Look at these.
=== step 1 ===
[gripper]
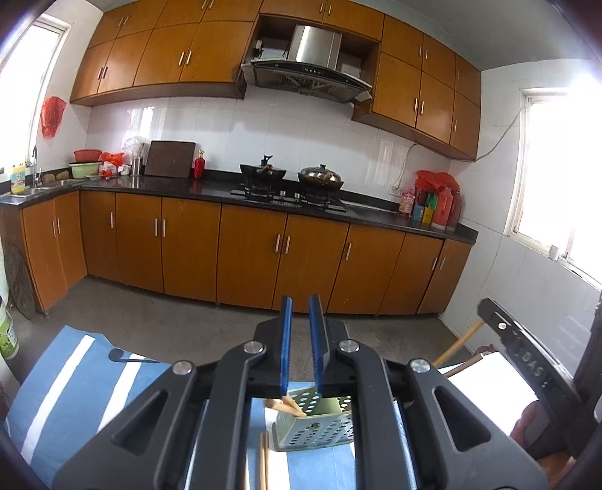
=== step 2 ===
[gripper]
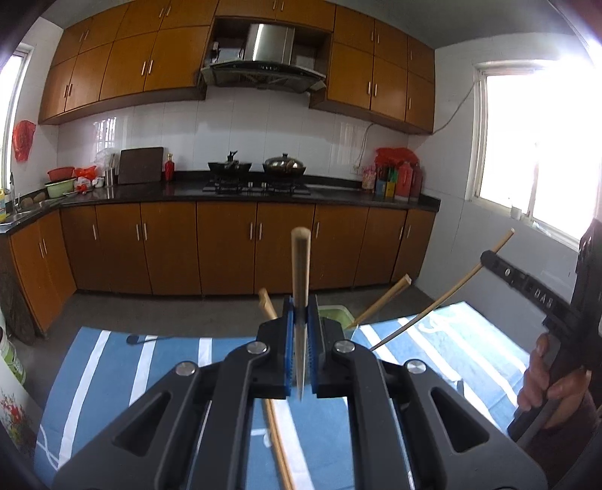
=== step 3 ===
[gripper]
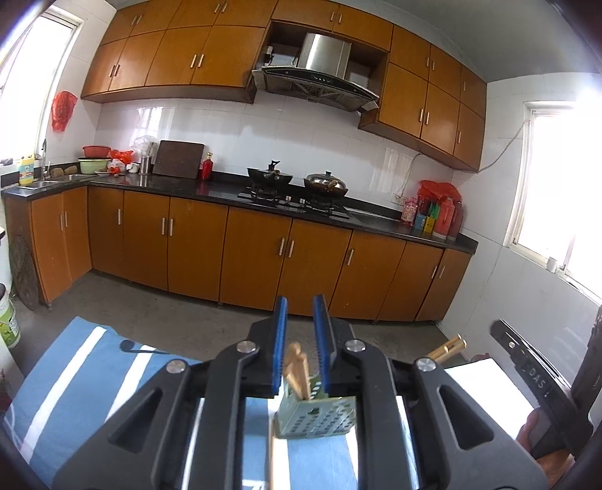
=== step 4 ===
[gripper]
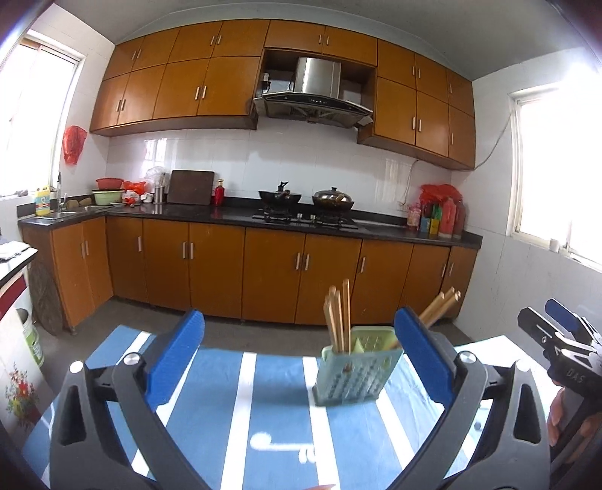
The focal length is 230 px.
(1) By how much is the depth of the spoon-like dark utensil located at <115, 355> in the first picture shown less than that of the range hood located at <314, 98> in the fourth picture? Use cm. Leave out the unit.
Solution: 103.4
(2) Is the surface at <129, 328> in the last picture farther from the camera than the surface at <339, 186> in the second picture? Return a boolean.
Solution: false
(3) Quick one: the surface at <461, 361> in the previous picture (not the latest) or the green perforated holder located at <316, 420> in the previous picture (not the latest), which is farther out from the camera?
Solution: surface at <461, 361> in the previous picture (not the latest)
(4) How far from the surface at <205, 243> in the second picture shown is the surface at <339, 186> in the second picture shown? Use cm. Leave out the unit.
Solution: 129.0
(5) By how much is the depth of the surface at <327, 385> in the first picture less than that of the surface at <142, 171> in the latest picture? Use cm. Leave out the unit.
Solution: 168.1
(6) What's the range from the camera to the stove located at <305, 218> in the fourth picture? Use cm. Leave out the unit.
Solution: 159.5
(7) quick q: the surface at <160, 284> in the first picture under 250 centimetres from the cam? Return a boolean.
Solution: true
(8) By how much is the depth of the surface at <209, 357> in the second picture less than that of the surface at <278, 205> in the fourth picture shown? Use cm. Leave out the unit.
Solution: 118.2
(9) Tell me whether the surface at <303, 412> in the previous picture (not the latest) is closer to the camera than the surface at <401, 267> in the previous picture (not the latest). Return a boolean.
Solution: true
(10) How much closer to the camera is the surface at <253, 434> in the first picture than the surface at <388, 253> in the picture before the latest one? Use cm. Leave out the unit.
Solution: 120.8
